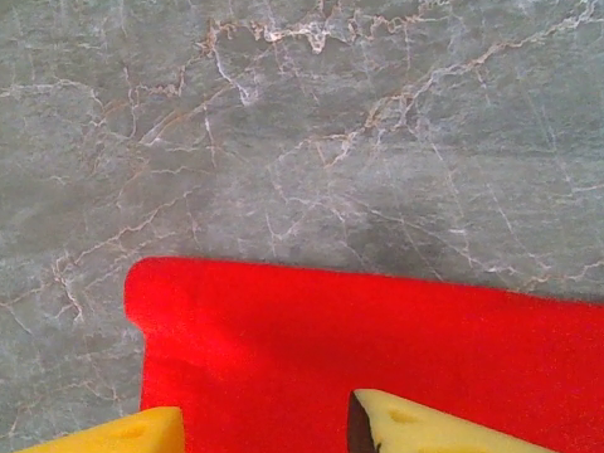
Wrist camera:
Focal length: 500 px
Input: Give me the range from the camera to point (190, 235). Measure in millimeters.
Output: 147 millimeters
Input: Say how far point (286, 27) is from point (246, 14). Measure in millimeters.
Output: 13 millimeters
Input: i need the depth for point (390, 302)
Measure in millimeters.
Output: 135 millimeters
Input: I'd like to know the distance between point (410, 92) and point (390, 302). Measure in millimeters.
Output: 57 millimeters
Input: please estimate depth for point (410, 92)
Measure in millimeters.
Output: 138 millimeters
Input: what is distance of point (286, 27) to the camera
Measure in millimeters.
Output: 144 millimeters
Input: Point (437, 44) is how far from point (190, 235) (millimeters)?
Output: 88 millimeters
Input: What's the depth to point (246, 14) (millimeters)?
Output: 147 millimeters
